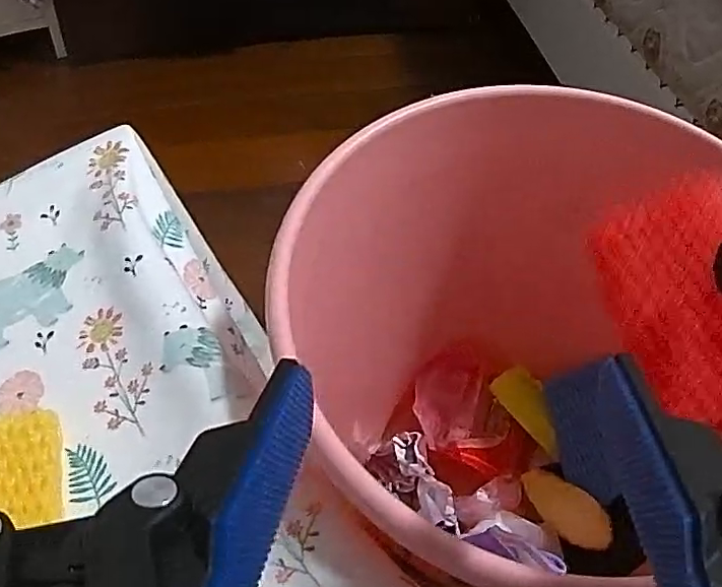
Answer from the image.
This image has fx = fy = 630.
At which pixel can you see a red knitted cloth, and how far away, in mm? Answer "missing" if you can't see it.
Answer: 680,297, 183 mm
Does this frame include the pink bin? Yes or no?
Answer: Yes.
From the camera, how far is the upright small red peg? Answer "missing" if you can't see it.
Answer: missing
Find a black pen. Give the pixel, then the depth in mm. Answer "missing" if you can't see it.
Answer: missing
